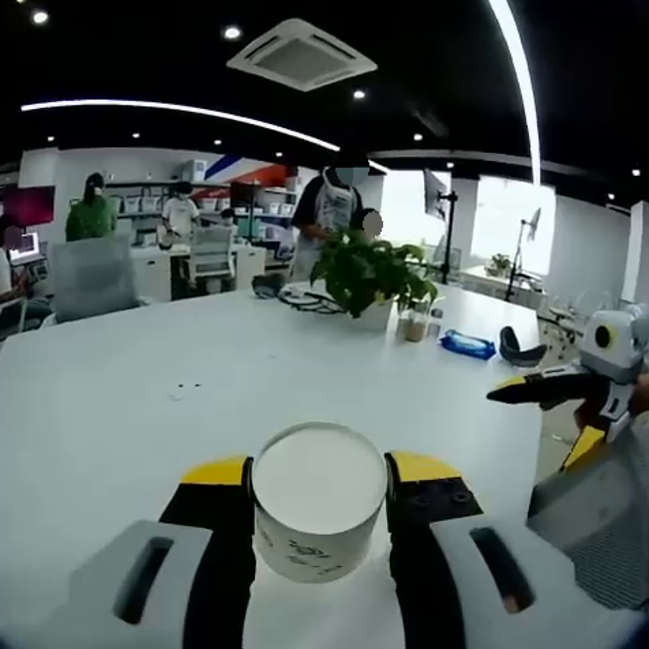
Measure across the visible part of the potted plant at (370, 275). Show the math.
Real span ≈ 36.1 cm
Edge pixels: (320, 254), (431, 301)
Span in pixels = √((431 − 320)² + (301 − 254)²) = 121 px
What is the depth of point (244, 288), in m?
3.147
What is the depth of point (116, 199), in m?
3.445
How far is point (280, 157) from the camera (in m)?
5.644
